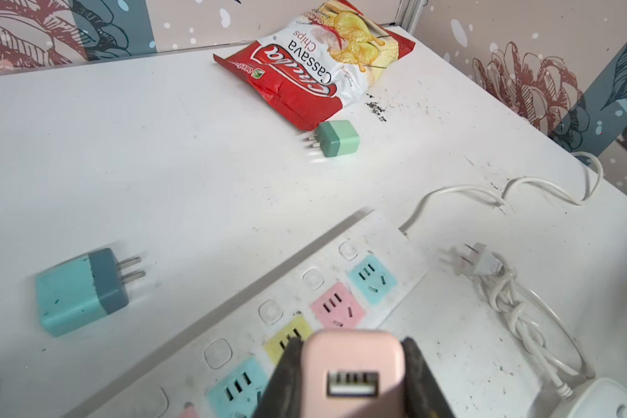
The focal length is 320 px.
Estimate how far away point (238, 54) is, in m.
0.476
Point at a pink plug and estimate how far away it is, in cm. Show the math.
Position in the image: (352, 389)
Opposite edges: (301, 395), (403, 395)
Apparent span = 403 - 301 = 102 px
Real span ≈ 2.4 cm
Depth = focal length · real span / apparent span = 320 · 2.4 / 102 = 7.5 cm
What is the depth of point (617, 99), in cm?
54.5
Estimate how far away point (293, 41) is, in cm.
48.8
